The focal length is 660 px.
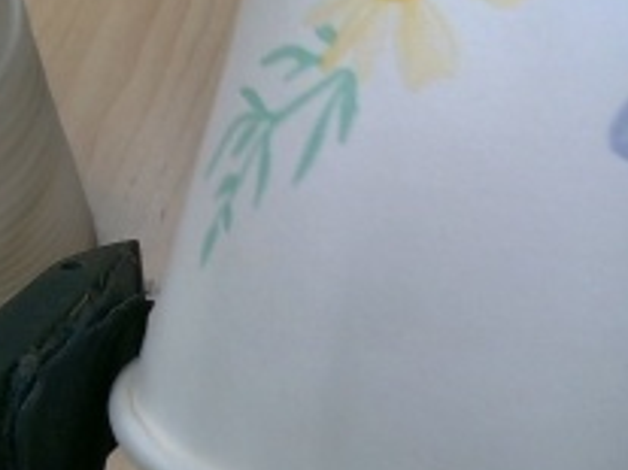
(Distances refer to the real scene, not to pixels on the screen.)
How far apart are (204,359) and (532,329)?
0.031 m

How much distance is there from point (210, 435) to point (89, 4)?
10.27 inches

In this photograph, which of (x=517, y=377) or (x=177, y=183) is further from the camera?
(x=177, y=183)

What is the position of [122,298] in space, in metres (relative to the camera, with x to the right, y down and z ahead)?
(-0.025, 0.009, 0.090)

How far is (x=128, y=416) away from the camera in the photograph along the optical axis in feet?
0.233

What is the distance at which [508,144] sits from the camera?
2.15 inches

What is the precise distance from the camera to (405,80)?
0.057 m

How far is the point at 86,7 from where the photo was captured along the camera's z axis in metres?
0.282

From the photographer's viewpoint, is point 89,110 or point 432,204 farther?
point 89,110

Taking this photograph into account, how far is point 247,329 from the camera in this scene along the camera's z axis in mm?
62

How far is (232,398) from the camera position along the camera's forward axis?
0.203ft

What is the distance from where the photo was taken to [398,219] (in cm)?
5.6

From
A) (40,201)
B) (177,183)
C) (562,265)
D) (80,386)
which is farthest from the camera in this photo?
(177,183)

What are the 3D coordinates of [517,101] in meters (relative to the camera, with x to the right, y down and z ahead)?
(0.017, -0.011, 0.055)

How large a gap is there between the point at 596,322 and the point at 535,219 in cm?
1.0

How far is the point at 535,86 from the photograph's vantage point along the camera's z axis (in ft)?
0.179

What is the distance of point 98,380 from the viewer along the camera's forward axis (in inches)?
3.21

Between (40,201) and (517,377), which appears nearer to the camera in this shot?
(517,377)

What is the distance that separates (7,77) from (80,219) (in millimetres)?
73

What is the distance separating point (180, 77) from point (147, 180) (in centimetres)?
5.1

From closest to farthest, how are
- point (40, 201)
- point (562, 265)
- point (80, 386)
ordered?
1. point (562, 265)
2. point (80, 386)
3. point (40, 201)

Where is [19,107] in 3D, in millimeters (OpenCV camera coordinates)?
(-66, -29, 154)
